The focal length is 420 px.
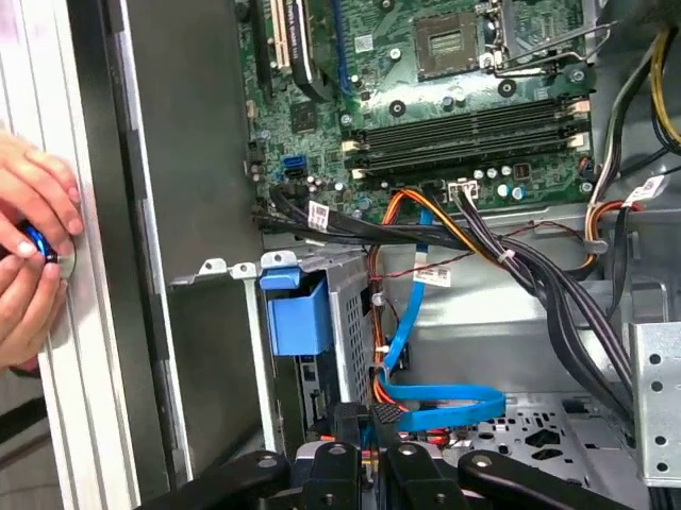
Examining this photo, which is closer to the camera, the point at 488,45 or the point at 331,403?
the point at 331,403

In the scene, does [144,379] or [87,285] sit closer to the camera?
[144,379]

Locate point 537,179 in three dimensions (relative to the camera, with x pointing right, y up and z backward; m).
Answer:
(0.136, 0.055, -0.285)

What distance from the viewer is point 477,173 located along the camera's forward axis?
11.22 inches

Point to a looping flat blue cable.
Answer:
[449, 392]

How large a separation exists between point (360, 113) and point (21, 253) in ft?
1.06

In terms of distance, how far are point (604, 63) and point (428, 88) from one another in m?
0.12

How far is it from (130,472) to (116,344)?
12.36 inches

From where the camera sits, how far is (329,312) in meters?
0.20

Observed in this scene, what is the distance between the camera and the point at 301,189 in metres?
0.31

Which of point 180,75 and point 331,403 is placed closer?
point 331,403

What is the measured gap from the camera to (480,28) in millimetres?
287

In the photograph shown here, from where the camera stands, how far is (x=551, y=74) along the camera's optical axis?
27.2 cm

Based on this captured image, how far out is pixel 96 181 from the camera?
194 millimetres

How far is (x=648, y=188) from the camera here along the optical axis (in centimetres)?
20.5

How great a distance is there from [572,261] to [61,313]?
47.9 centimetres

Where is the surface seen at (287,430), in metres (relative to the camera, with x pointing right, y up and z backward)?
(-0.024, -0.082, -0.202)

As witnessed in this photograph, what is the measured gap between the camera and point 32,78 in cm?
42.3
